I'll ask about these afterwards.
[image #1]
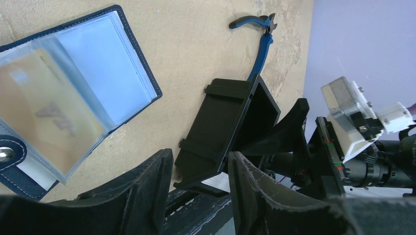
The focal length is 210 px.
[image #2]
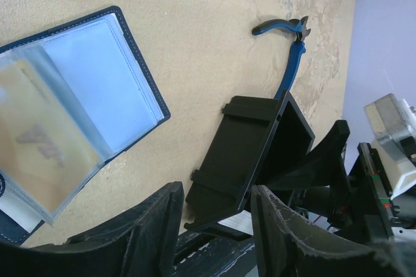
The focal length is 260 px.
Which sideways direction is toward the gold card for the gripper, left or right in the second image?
left
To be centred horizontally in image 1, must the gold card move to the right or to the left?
right
